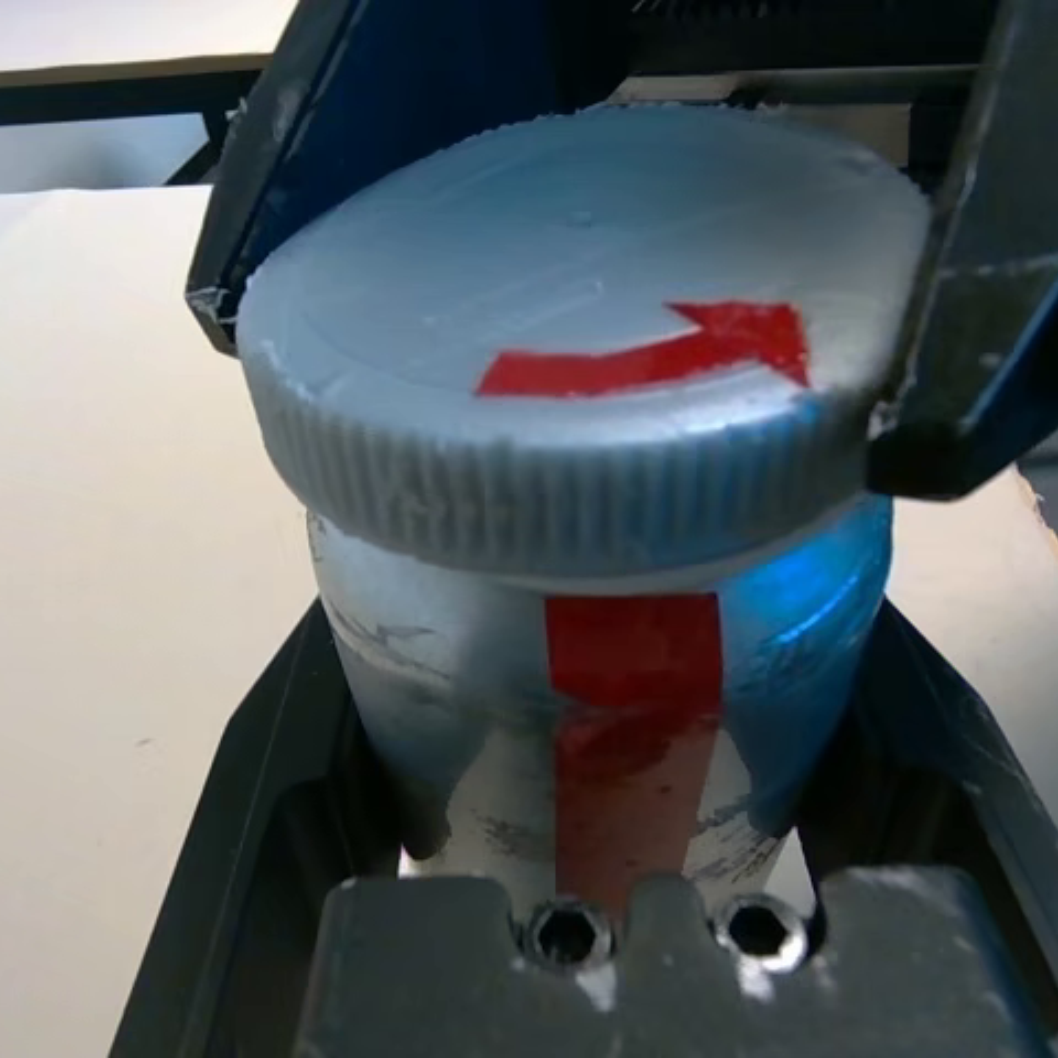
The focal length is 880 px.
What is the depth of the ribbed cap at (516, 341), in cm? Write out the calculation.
Physical size: about 4.8 cm
Edges: (239, 341), (893, 341)
Size in the image = 893 - 239 = 654 px
Depth = focal length * physical size / size in the image = 880 * 4.8 / 654 = 6.5 cm
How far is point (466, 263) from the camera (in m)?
0.07
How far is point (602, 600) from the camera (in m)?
0.06
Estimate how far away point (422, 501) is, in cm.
5.9
